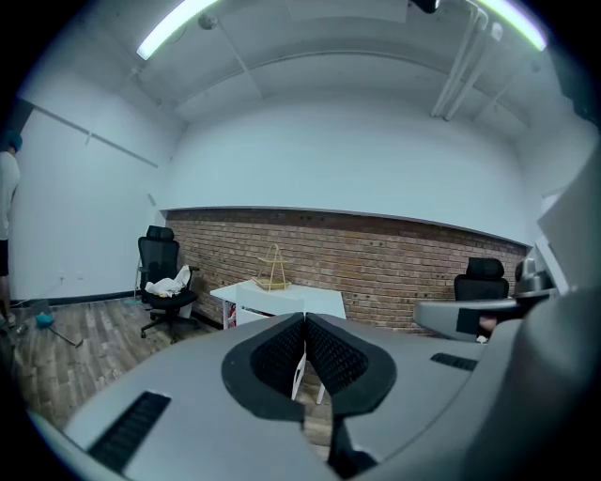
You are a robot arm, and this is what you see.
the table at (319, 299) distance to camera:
933 millimeters
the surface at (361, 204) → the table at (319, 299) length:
782 millimeters
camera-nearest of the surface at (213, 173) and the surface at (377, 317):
The surface at (377, 317)
